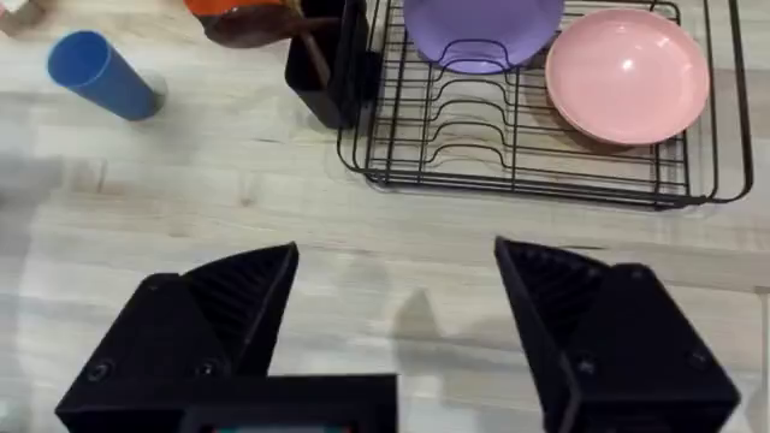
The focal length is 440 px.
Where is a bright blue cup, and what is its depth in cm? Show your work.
Location: (100, 88)
Edges: (93, 101), (119, 53)
Apparent span = sqrt((119 - 93)**2 + (101 - 53)**2) = 55 px
Actual span ~ 6.5 cm
Distance = focal length * actual span / apparent span = 440 * 6.5 / 55 = 52.0 cm
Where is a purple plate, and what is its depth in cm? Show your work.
Location: (466, 31)
Edges: (410, 36), (552, 36)
Apparent span = 552 - 410 = 142 px
Actual span ~ 16.4 cm
Distance = focal length * actual span / apparent span = 440 * 16.4 / 142 = 50.8 cm
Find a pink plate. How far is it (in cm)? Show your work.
Location: (627, 70)
Edges: (546, 76), (709, 76)
Apparent span = 709 - 546 = 163 px
Actual span ~ 17.7 cm
Distance = focal length * actual span / apparent span = 440 * 17.7 / 163 = 47.8 cm
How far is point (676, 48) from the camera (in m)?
0.512
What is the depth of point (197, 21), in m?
0.628
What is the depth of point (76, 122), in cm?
60.1
